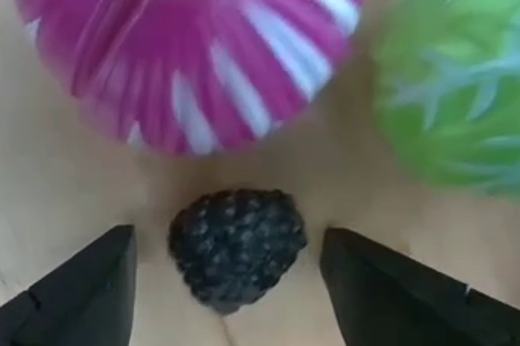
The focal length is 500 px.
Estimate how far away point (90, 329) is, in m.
0.07
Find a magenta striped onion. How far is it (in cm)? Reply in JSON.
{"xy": [180, 0], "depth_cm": 5.9}
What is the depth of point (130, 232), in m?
0.10
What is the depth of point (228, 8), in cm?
6.0
